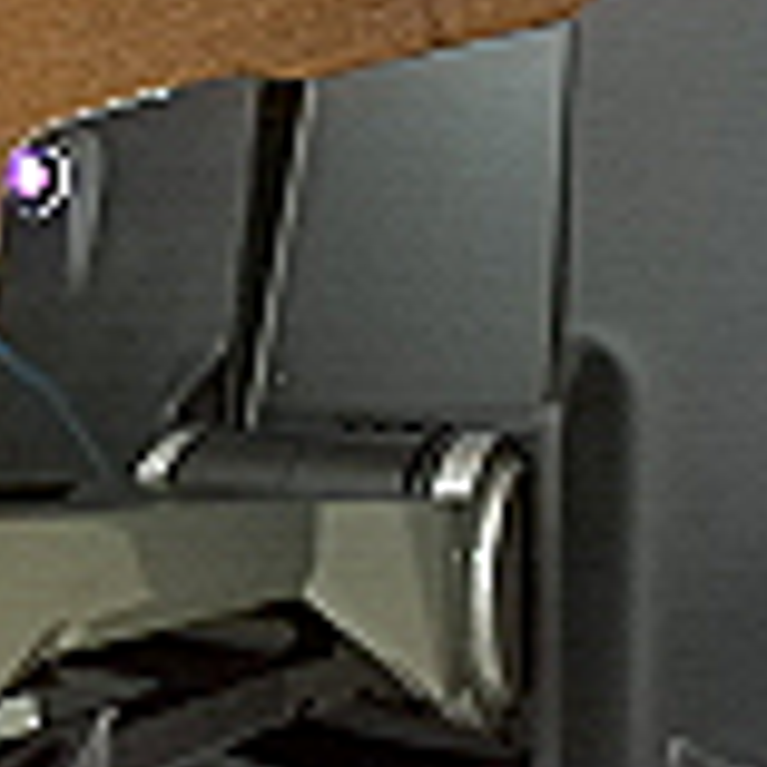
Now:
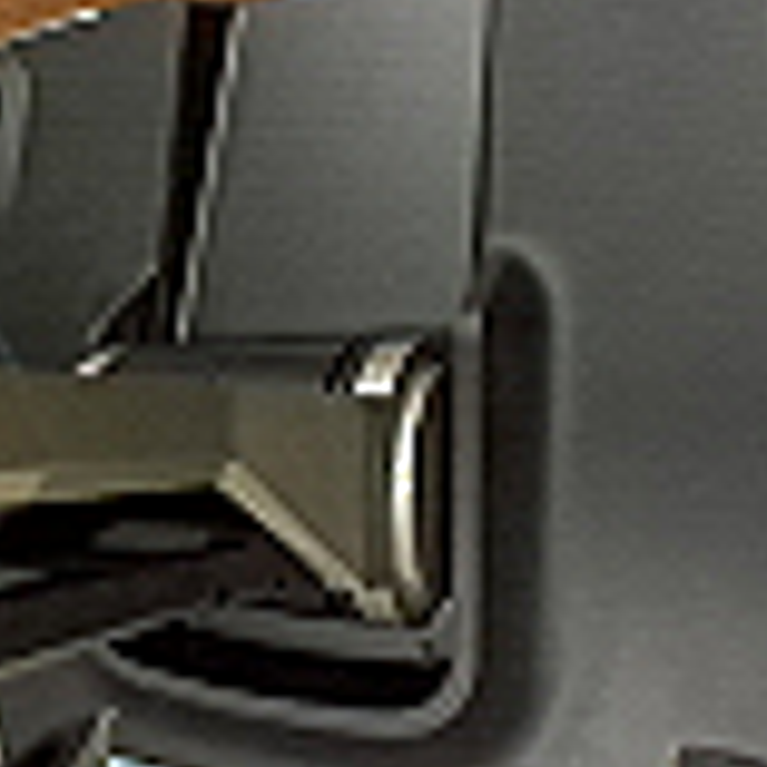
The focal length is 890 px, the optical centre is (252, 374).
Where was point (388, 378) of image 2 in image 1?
[467, 478]
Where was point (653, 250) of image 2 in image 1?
[740, 345]
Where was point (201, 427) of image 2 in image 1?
[285, 544]
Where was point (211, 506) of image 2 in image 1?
[296, 609]
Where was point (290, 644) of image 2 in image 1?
[363, 730]
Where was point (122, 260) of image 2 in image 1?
[192, 340]
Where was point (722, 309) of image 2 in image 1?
out of view
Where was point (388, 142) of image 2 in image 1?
[461, 222]
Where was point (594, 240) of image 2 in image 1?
[678, 333]
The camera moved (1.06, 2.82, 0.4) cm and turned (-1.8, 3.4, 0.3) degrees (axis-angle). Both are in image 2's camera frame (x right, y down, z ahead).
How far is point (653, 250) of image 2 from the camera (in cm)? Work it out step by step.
Match in image 1: (740, 345)
Lens distortion: small
Without the rotation = (740, 345) rotated by (1.8, -3.4, -0.3) degrees = (674, 316)
Shift in y = 316 − 250 = 66 px
Pixels from centre = 316 − 374 = -58 px
Depth = (focal length × move down − pixels from centre × move ahead) / shift = (890 × 2.82 − (-58) × 0.4) / 66 = (2509.8 − (-23.2)) / 66 = 2533 / 66 = 38.4 cm
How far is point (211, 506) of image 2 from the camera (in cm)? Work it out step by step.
Match in image 1: (296, 609)
Lens distortion: small
Without the rotation = (296, 609) rotated by (1.8, -3.4, -0.3) degrees = (244, 579)
Shift in y = 579 − 506 = 73 px
Pixels from centre = 579 − 374 = 205 px
Depth = (focal length × move down − pixels from centre × move ahead) / shift = (890 × 2.82 − 205 × 0.4) / 73 = (2509.8 − 82) / 73 = 2427.8 / 73 = 33.3 cm
